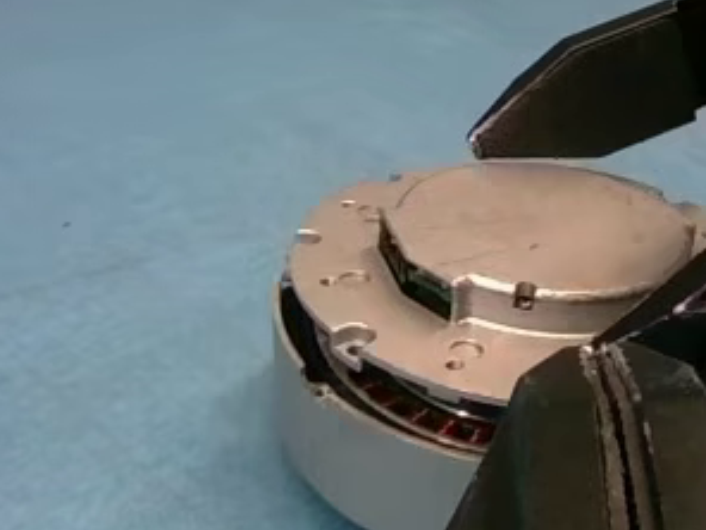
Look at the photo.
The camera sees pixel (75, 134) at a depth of 31.0 centimeters.
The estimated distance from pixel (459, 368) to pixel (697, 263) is 4.0 centimeters.
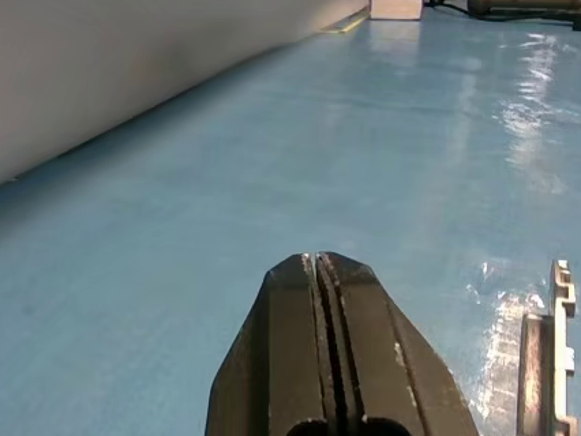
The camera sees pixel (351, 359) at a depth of 7.2 centimeters.
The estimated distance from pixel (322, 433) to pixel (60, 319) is 30.2 centimeters.
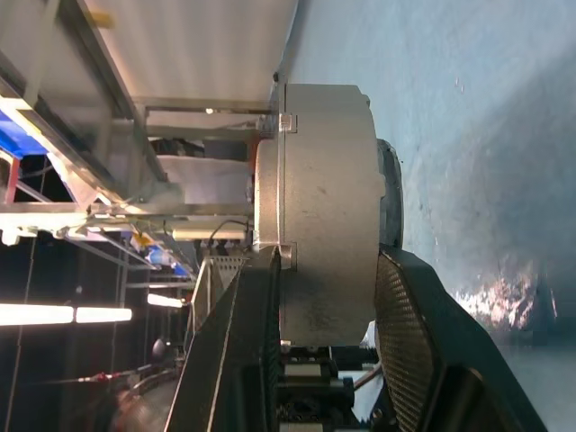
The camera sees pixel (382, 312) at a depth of 8.5 centimeters.
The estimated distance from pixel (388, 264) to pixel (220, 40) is 91.2 centimeters.
